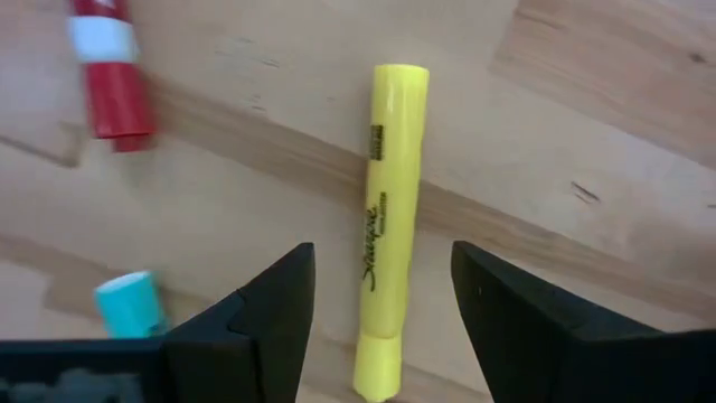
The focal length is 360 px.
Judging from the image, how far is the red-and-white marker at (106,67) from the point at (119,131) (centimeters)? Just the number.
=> 2.0
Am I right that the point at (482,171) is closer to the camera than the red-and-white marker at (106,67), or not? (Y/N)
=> N
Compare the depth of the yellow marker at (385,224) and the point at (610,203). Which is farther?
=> point at (610,203)
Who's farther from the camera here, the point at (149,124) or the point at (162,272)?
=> point at (162,272)
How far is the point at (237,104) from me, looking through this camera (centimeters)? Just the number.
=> 13.7
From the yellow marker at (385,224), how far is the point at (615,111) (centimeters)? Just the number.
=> 10.1
